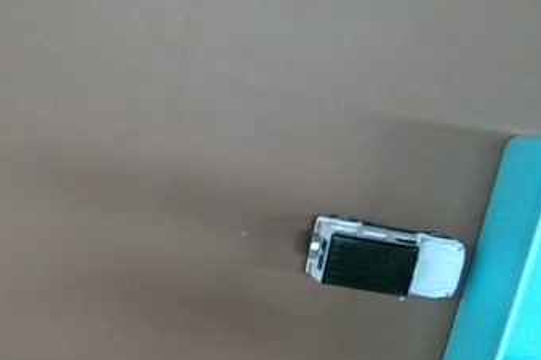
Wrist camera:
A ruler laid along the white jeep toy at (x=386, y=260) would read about 0.129 m.
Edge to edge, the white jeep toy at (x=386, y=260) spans 0.050 m.
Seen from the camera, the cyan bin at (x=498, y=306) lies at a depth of 0.454 m.
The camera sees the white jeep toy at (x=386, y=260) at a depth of 0.479 m.
